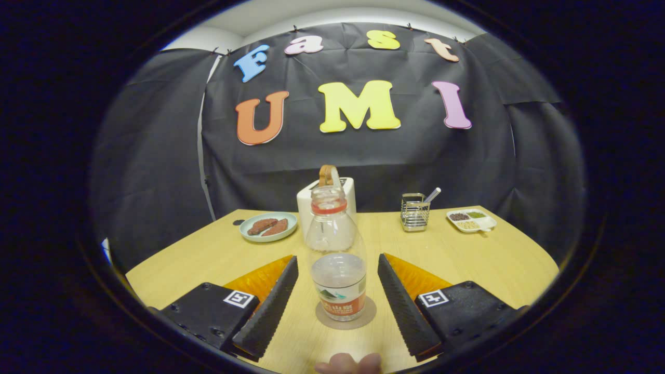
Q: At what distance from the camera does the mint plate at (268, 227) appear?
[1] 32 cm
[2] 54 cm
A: 2
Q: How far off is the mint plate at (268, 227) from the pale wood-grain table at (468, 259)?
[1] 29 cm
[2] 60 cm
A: 2
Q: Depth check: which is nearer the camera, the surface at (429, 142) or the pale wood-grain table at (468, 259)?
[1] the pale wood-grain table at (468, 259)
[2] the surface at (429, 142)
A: 1
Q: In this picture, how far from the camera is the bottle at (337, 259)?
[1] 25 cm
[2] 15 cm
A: 2
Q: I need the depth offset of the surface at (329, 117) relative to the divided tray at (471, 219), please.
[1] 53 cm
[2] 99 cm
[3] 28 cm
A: 3
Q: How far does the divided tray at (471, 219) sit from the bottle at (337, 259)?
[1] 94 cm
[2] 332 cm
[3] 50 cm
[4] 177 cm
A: 3
